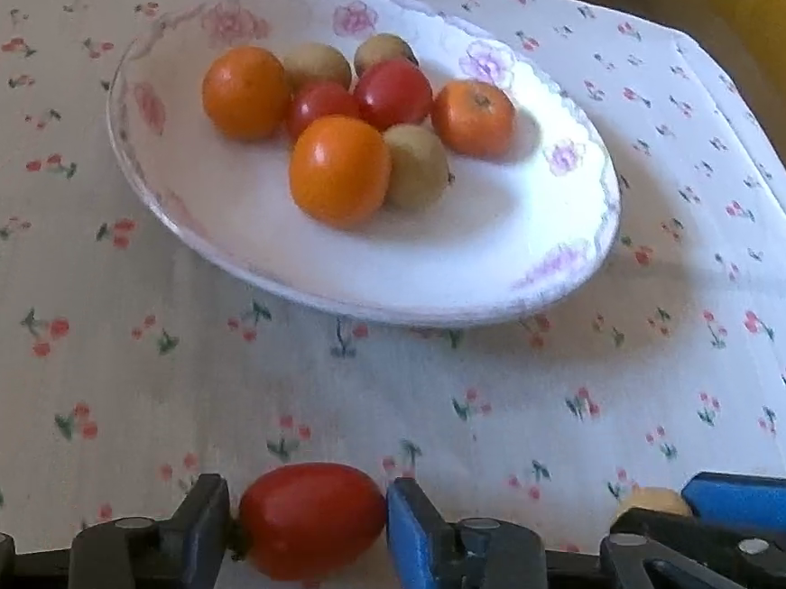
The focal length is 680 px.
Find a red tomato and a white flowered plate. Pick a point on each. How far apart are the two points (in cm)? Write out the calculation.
Red tomato: at (312, 519), depth ≈ 14.2 cm
White flowered plate: at (495, 280), depth ≈ 22.1 cm
Offset across the image ≈ 8.5 cm
Depth offset = 22.1 - 14.2 = 7.9 cm
Distance = sqrt(offset across the image^2 + depth offset^2) = sqrt(8.5^2 + 7.9^2) = 11.6 cm
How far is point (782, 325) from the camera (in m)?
0.256
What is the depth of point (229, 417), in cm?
18.9
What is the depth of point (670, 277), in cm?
25.6
